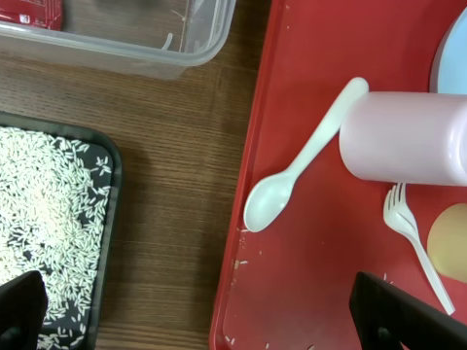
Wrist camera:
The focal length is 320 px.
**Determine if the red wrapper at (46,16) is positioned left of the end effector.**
Yes.

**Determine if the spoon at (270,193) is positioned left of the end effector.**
No.

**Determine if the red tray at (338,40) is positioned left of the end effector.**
No.

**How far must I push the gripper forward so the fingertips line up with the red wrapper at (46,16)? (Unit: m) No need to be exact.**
Approx. 0.18 m.

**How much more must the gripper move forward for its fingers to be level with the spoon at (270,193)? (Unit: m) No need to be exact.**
Approx. 0.16 m.

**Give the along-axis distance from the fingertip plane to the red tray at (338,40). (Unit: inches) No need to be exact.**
Approx. 9 in.

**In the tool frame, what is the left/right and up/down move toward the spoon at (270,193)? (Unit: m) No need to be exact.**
Right by 0.06 m and down by 0.06 m.

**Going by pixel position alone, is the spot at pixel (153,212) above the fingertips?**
Yes.

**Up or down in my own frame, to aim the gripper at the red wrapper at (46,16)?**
Up.

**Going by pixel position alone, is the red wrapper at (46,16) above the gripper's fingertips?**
Yes.

